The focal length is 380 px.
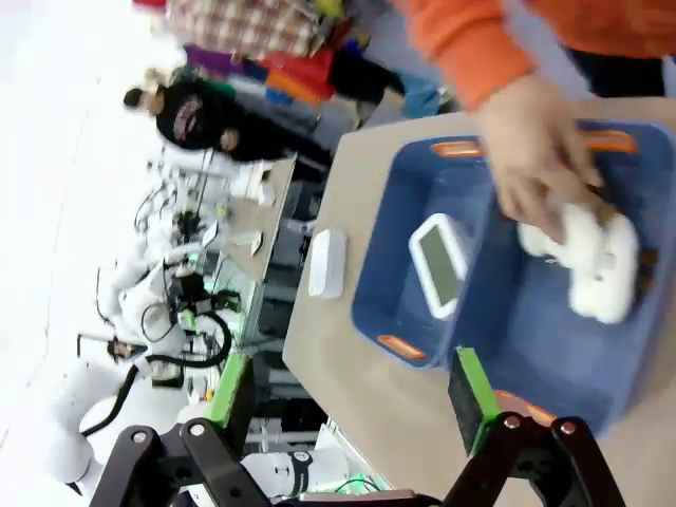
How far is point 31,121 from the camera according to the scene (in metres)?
3.312

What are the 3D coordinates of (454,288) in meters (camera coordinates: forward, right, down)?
(0.435, 0.136, 0.034)

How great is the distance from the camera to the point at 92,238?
4.016 m

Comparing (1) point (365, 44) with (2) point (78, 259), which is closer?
(1) point (365, 44)

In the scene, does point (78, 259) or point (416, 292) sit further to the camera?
point (78, 259)

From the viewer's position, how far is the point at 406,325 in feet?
1.877

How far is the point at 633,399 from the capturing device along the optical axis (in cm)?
26.6

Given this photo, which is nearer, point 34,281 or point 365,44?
point 365,44

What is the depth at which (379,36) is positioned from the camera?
2.707 meters

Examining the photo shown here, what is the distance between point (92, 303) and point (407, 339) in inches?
184.77

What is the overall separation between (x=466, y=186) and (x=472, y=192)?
19 millimetres

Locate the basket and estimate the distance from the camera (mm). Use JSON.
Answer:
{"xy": [380, 295], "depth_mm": 572}

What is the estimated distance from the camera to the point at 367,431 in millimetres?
608

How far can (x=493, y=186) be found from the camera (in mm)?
371

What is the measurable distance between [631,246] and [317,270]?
1.981 feet

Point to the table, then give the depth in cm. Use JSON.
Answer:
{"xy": [330, 336], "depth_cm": 78.2}

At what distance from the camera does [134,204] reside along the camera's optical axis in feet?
14.042

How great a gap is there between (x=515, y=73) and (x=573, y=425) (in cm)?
28.4

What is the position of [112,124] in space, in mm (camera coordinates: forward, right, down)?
(3995, -2844, -1702)
